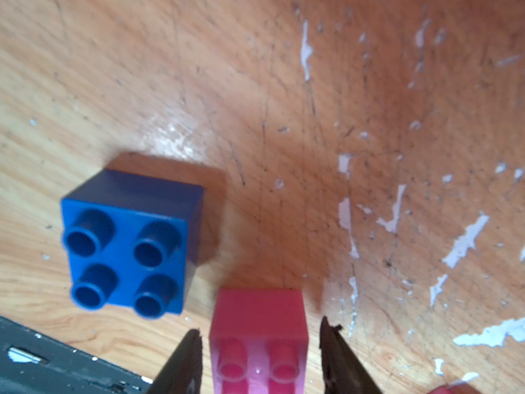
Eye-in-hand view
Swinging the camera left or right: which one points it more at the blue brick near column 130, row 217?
left
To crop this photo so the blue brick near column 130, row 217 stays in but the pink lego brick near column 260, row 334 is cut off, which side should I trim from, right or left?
right
